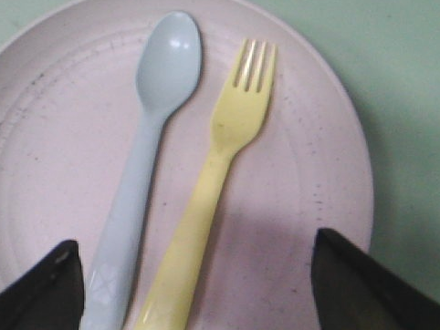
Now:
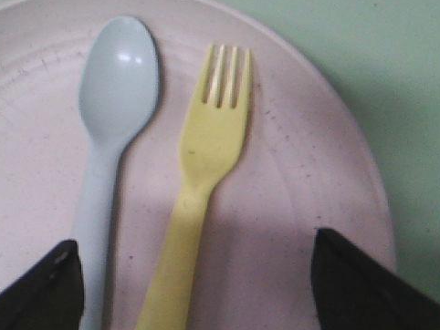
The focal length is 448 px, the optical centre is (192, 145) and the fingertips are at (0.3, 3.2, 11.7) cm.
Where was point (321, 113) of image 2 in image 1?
[329, 100]
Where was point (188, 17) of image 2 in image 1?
[229, 16]
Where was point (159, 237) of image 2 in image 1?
[187, 191]
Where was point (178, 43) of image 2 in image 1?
[219, 36]
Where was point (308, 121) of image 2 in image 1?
[318, 107]
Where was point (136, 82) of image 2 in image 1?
[182, 66]
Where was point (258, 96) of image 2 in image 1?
[280, 84]
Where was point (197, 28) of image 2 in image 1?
[236, 25]
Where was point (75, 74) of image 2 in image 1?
[135, 56]
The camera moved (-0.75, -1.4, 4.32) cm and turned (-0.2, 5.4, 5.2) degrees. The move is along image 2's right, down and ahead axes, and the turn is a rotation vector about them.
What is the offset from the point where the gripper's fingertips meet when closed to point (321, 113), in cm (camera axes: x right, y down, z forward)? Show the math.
Match in image 1: (329, 100)
Lens distortion: small
With the camera's turn undone = (329, 100) rotated by (0.2, -5.4, -5.2) degrees = (280, 89)
Shift in x = 280 - 321 = -41 px
Pixels from centre = 280 - 192 = 88 px
Depth = (focal length * move right - pixels from centre * move ahead) / shift = (448 * (-0.75) - 88 * 4.32) / (-41) = (-336 - 380.16) / (-41) = -716.16 / (-41) = 17.5 cm
Right of the camera = (x - centre x) * depth / focal length = (321 - 192) * 17.5 / 448 = 5.0 cm
Down from the camera = (y - centre y) * depth / focal length = (113 - 145) * 17.5 / 448 = -1.2 cm
Offset = (right, down, depth) - fingertips = (5.0, -1.2, 17.5) - (0.3, 3.2, 11.7) = (4.7, -4.4, 5.8) cm
Between the fingers? no
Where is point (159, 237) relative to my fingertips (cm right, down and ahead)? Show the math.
Match in image 1: (187, 191)
Lens distortion: small
With the camera's turn undone = (187, 191) rotated by (0.2, -5.4, -5.2) degrees = (149, 192)
Shift in y = 192 - 237 = -45 px
Pixels from centre = 192 - 145 = 47 px
Depth = (focal length * move down - pixels from centre * move ahead) / shift = (448 * (-1.4) - 47 * 4.32) / (-45) = (-627.2 - 203.04) / (-45) = -830.24 / (-45) = 18.4 cm
Right of the camera = (x - centre x) * depth / focal length = (159 - 192) * 18.4 / 448 = -1.4 cm
Down from the camera = (y - centre y) * depth / focal length = (237 - 145) * 18.4 / 448 = 3.8 cm
Offset = (right, down, depth) - fingertips = (-1.4, 3.8, 18.4) - (0.3, 3.2, 11.7) = (-1.7, 0.6, 6.7) cm
Between the fingers? no
